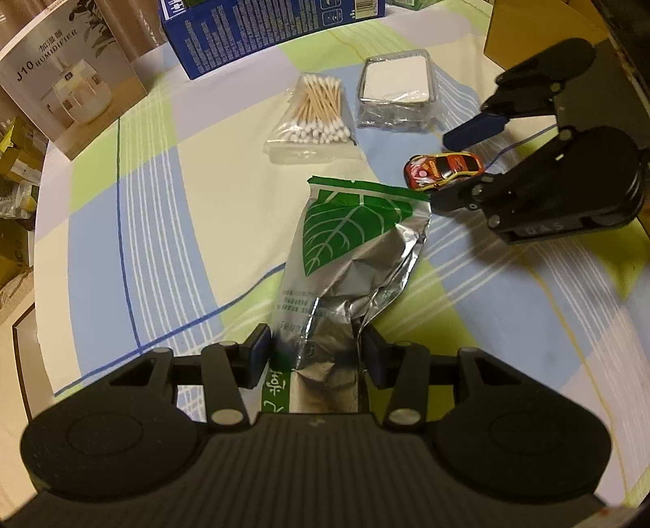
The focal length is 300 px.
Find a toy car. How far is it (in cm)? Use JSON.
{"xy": [425, 171], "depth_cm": 20.3}
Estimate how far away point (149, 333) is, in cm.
19.5
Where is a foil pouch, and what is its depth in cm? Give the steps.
Position in the image: (360, 237)
Edges: (280, 285), (379, 312)
Apparent span = √((379 - 280)² + (312 - 285)²) = 103 px
Real span ≈ 5.1 cm
Depth = focal length × real span / apparent span = 300 × 5.1 / 103 = 14.9 cm
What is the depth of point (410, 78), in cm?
21.2
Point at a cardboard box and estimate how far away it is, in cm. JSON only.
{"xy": [211, 33], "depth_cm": 25.6}
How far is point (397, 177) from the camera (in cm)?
21.9
